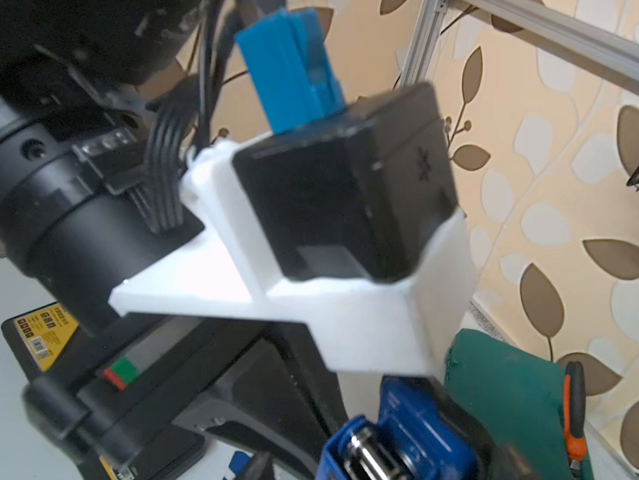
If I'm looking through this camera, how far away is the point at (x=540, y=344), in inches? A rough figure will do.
The point at (x=540, y=344) lies at roughly 22 in from the camera.

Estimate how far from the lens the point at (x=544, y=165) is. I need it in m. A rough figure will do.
The depth of the point at (x=544, y=165) is 0.52 m.

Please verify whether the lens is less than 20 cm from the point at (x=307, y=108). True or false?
True.

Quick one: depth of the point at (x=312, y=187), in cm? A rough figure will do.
In camera coordinates, the point at (x=312, y=187) has a depth of 7 cm.

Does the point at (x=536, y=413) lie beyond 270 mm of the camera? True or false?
True.

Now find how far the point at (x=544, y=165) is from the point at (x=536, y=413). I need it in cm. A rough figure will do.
The estimated distance from the point at (x=544, y=165) to the point at (x=536, y=413) is 34 cm.

